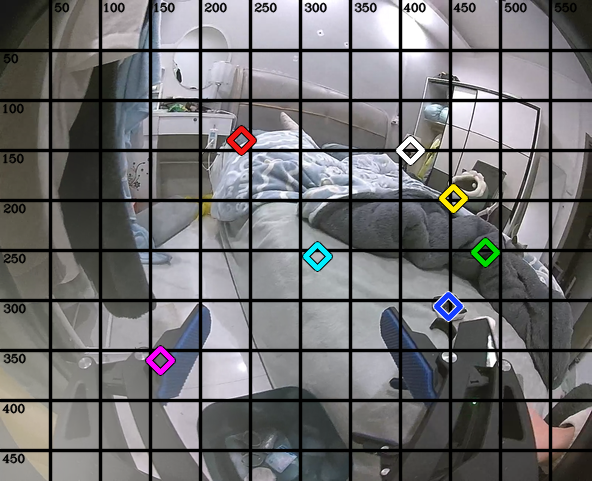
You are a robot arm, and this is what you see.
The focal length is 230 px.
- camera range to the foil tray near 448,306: 35 centimetres.
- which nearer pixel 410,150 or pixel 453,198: Pixel 453,198.
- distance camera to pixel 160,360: 7 centimetres.
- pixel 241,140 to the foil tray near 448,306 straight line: 128 centimetres.
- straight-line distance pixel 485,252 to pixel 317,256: 43 centimetres.
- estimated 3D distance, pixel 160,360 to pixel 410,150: 272 centimetres.
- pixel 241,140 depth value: 121 centimetres.
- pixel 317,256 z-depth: 47 centimetres.
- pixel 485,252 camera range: 41 centimetres.
